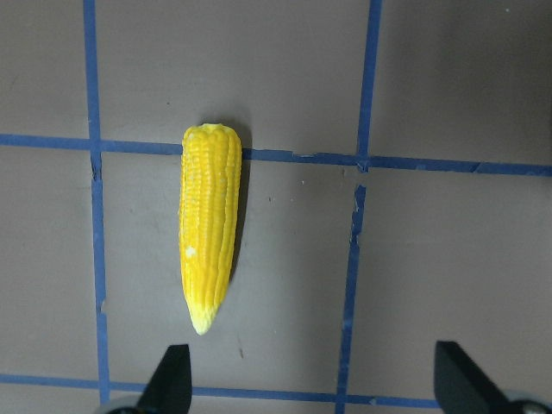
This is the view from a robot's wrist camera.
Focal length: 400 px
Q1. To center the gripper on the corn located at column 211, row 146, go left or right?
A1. Left, as far as I can tell.

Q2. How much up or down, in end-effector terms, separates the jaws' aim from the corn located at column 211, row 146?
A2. Move 9.0 centimeters up.

